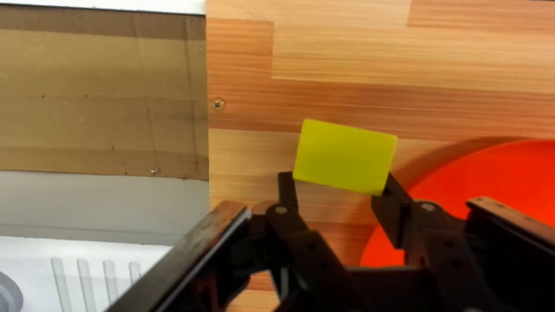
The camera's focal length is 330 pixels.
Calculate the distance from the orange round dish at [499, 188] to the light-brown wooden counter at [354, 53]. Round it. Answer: 0.13 m
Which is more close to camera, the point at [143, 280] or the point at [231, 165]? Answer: The point at [143, 280]
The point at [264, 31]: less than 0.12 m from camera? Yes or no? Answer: No
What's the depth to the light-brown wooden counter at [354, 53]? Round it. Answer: 0.18 m
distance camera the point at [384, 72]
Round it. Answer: 0.19 m
